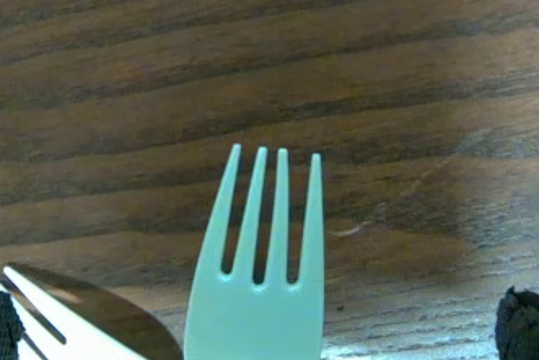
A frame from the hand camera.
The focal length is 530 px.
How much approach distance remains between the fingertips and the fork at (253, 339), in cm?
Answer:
0.9 centimeters along the approach axis.
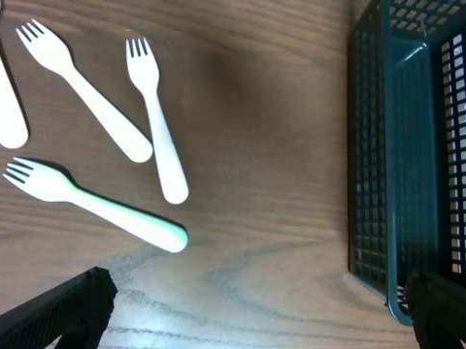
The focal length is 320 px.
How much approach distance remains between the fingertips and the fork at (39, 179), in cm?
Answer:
15.5 centimeters along the approach axis.
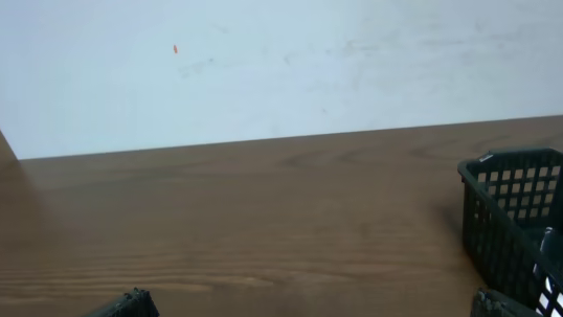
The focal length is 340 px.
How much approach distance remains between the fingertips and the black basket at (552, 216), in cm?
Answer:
22.4 centimeters along the approach axis.
